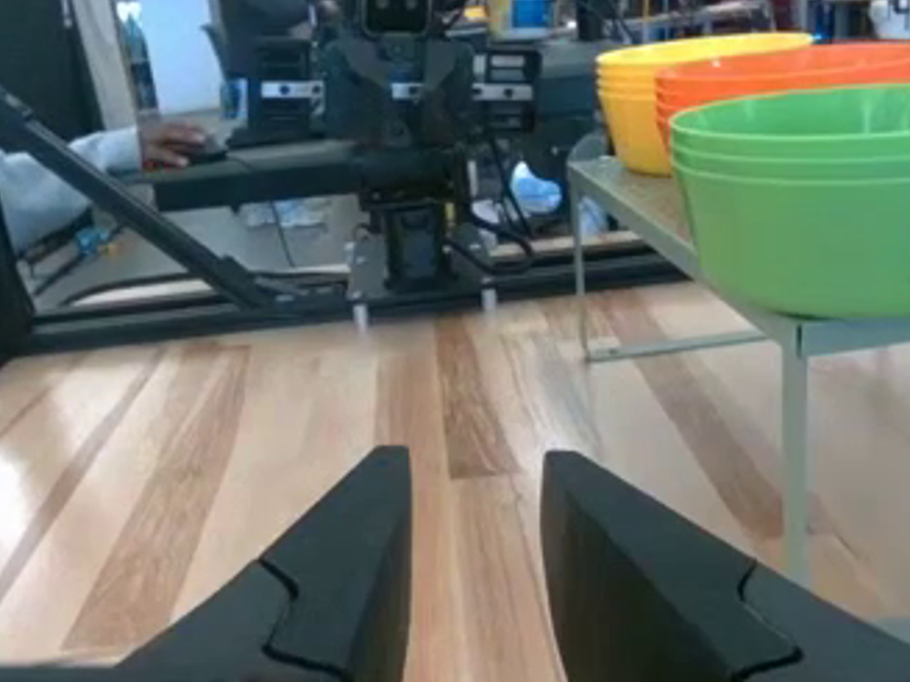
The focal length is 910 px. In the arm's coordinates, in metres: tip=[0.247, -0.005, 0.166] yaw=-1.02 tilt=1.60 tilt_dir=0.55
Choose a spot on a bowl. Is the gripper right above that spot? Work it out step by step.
Bowl: at (908, 243)
Spot straight below the gripper: below the image
Error right in the image ≈ 0.135 m
Error up in the image ≈ 0.157 m
Image right, in the arm's axes = (cos(yaw), sin(yaw)) = (cos(-1.02), sin(-1.02)) = (0.523, -0.852)
Image up, in the arm's axes = (-sin(yaw), cos(yaw)) = (0.852, 0.523)
Move = error right · image right + error up · image up = 0.135 · (0.523, -0.852) + 0.157 · (0.852, 0.523) = (0.204, -0.033) m
Goal = tip + move = (0.247, -0.005) + (0.204, -0.033) = (0.451, -0.038) m
Length of the move = √(0.204² + (-0.033)²) = 0.207 m
Lined up (within 0.02 m)? 0.207 ≥ 0.02, so no
